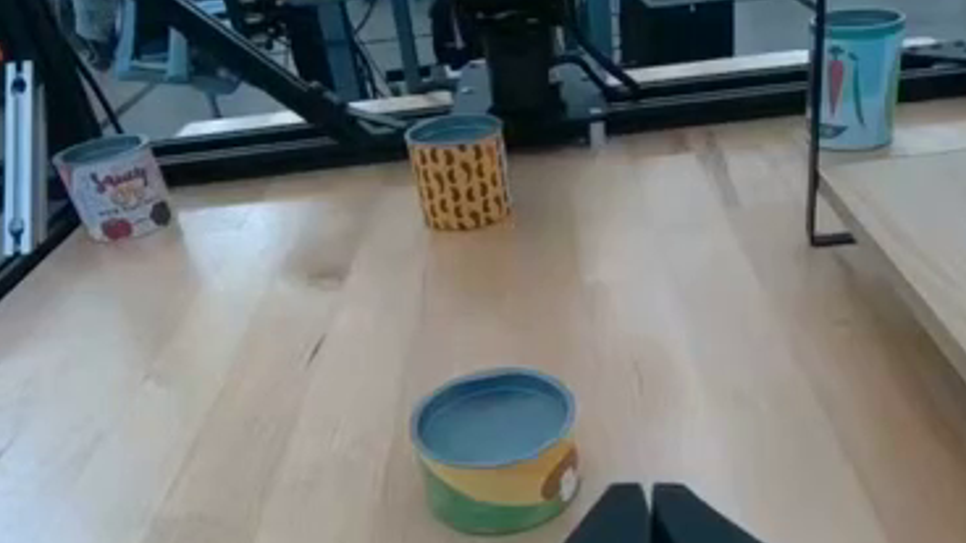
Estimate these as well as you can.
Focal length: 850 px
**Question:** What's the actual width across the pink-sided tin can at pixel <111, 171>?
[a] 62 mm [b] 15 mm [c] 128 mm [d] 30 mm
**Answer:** [a] 62 mm

